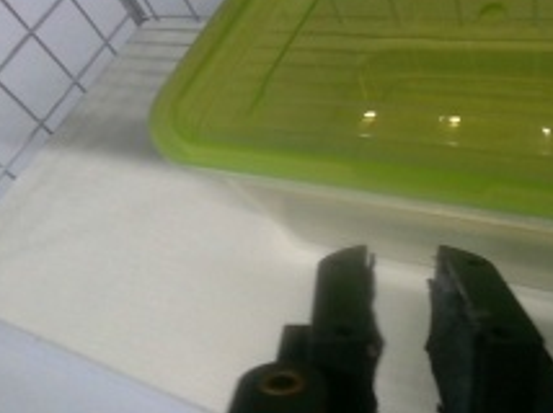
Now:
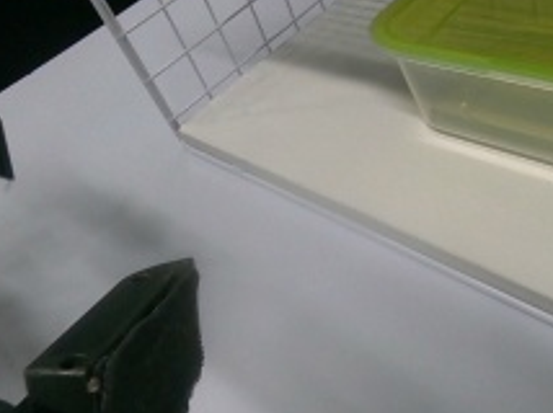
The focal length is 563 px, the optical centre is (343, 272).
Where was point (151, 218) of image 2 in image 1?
out of view
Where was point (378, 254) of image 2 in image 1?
out of view
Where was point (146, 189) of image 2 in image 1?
out of view
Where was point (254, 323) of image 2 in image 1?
out of view
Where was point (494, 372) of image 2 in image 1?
out of view
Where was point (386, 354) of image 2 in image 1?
out of view
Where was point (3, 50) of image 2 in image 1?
out of view
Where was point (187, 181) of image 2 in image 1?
out of view
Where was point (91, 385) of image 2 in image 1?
on the gripper
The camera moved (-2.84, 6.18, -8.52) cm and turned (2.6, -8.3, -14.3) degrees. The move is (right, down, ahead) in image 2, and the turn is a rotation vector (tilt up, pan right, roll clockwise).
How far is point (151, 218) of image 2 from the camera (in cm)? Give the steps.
In image 1: out of view, so can't triangulate
Depth ≈ 29.6 cm
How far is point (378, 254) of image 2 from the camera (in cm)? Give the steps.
In image 1: out of view, so can't triangulate
Depth ≈ 24.0 cm
